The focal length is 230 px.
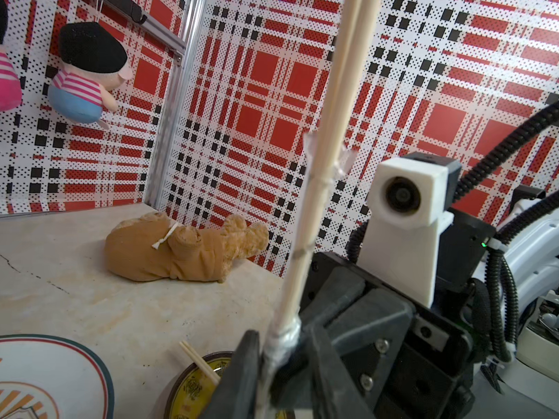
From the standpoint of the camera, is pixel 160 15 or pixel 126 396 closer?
pixel 126 396

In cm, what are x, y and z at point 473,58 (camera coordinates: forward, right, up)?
(52.0, 43.3, 31.6)

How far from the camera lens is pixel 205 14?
2.264ft

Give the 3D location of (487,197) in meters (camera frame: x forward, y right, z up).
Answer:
(0.542, 0.484, 0.026)

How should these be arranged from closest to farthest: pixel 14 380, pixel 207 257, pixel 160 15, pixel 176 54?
1. pixel 14 380
2. pixel 207 257
3. pixel 160 15
4. pixel 176 54

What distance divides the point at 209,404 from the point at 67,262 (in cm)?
49.6

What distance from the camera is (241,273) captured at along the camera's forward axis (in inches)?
22.70

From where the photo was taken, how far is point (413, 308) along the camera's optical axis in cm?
12.9

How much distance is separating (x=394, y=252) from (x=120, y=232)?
434 mm

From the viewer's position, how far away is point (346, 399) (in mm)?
61

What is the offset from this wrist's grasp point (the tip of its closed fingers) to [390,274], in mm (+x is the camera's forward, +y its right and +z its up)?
(59, 72, 9)

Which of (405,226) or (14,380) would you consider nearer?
(405,226)

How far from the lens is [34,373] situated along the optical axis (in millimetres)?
248

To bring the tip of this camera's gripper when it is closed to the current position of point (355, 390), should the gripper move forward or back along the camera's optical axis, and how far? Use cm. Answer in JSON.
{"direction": "back", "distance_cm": 3.2}

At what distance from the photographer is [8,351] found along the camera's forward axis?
250 millimetres

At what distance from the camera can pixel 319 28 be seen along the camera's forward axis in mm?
605

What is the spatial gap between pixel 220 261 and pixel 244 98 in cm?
45.6

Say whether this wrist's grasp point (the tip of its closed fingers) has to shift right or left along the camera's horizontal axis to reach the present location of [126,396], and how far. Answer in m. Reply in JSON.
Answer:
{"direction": "left", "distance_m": 0.172}

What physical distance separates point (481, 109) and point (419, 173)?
594mm

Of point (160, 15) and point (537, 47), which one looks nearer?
point (537, 47)

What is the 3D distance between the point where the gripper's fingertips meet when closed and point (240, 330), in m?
0.36

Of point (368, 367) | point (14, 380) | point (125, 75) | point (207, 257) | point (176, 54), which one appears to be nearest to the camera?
point (368, 367)

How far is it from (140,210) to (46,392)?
1.692 feet

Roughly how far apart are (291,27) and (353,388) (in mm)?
751

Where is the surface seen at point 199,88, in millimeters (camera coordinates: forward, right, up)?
(725, -247, 350)

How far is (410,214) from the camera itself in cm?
12.6

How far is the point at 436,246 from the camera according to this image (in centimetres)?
13.2
